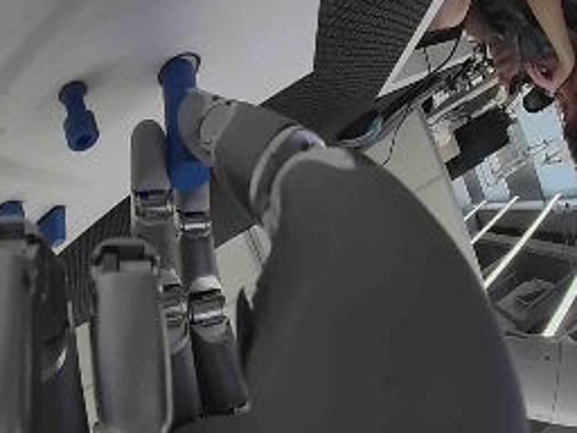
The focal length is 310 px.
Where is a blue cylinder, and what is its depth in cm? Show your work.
Pixel: (82, 127)
Endpoints: (69, 84), (86, 150)
Apparent size = sqrt((86 - 69)^2 + (150 - 84)^2) = 68 px
Actual size ≈ 2.4 cm
Distance = focal length * actual size / apparent size = 310 * 2.4 / 68 = 10.9 cm
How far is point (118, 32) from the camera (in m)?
0.098
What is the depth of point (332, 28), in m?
0.194
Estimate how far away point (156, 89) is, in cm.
14.3
